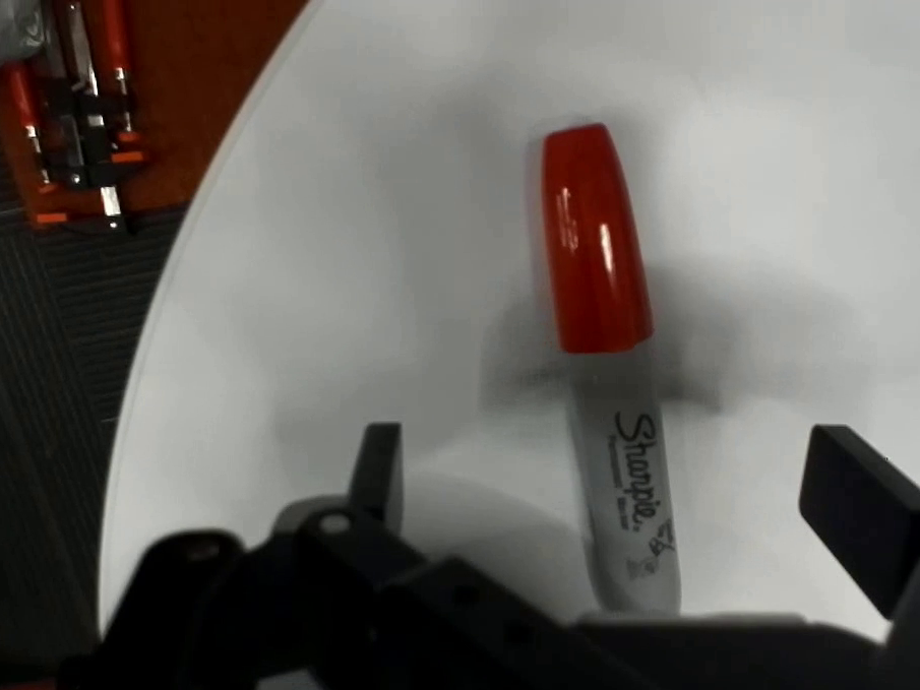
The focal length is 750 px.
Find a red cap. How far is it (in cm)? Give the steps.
Location: (592, 245)
Edge pixels: (570, 129), (609, 351)
Size in the image = sqrt((609 - 570)^2 + (351 - 129)^2) = 225 px
Real size: about 5.1 cm
Distance from the camera = focal length * real size / size in the image = 750 * 5.1 / 225 = 17.0 cm
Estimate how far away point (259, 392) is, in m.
0.195
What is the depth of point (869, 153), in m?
0.182
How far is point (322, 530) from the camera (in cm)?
11.3
